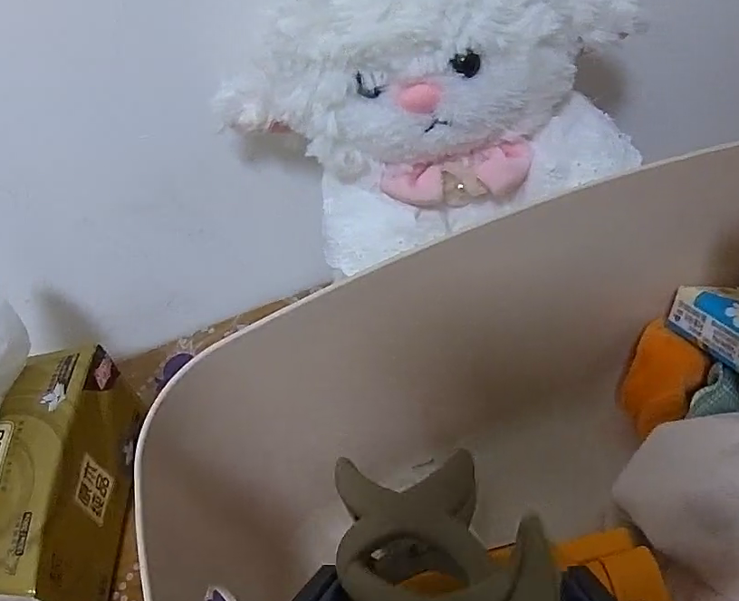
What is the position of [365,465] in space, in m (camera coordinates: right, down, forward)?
(-0.002, 0.066, 0.271)

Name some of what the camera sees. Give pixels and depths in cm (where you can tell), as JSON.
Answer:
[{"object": "white plush lamb", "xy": [432, 72], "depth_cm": 21.9}, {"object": "gold tissue box", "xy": [43, 479], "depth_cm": 26.8}, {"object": "cream bin", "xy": [242, 407], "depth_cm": 22.7}, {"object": "brown hair clip", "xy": [446, 597]}]

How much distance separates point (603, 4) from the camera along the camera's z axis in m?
0.240

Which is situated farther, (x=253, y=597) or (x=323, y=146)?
(x=323, y=146)

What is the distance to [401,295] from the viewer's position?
229mm

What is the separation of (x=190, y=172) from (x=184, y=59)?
63mm

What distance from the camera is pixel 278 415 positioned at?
9.33 inches

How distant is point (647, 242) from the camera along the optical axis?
0.248 meters

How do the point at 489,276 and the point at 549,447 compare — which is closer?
the point at 489,276

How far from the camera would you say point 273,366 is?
0.739 ft

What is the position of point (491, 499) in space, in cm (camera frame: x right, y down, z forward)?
(5.0, 8.1, 26.9)

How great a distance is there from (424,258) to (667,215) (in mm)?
99

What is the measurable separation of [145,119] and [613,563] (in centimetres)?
27.9

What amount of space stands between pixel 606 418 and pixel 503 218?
0.372 ft

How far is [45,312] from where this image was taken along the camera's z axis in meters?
0.367

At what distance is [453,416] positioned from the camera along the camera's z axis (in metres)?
0.271

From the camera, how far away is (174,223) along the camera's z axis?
35.4 cm
